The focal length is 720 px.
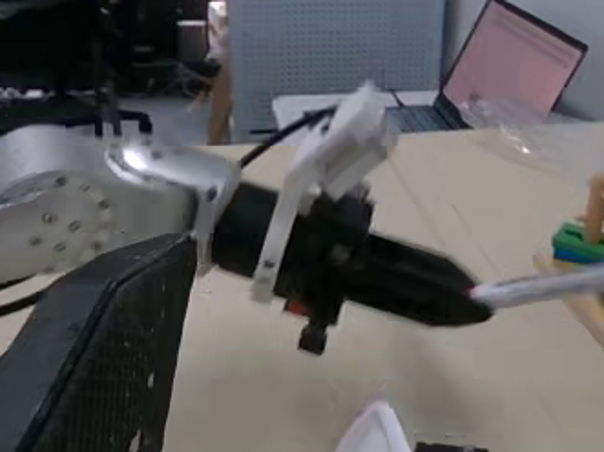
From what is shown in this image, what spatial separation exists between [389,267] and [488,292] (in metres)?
0.057

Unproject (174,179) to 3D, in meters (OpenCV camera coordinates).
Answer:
(-0.060, -0.022, 0.352)

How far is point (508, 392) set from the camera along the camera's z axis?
0.446m

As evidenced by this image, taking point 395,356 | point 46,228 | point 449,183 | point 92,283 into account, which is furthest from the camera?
point 449,183

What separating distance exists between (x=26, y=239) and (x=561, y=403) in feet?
1.048

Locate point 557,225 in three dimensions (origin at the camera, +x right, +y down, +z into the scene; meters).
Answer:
(0.235, 0.000, 0.642)

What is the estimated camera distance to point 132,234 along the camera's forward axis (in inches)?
13.73

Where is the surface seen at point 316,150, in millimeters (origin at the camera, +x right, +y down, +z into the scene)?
(8, -37, 351)

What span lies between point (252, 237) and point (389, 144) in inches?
3.25

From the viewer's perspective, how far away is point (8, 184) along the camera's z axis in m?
0.321

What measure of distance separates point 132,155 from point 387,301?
0.492ft

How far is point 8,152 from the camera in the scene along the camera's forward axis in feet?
1.083

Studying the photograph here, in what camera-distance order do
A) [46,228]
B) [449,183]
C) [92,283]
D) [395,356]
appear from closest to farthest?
1. [92,283]
2. [46,228]
3. [395,356]
4. [449,183]

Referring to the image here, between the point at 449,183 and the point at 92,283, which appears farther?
the point at 449,183

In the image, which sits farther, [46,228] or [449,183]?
[449,183]

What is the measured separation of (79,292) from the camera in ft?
0.260

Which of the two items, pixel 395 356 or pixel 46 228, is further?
pixel 395 356

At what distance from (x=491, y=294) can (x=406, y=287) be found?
48 mm

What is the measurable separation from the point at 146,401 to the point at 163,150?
28.8cm

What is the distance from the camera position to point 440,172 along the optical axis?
741 millimetres

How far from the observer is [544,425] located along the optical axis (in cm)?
42.3

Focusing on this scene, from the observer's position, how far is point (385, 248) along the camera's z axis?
379 mm

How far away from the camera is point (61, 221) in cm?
33.2
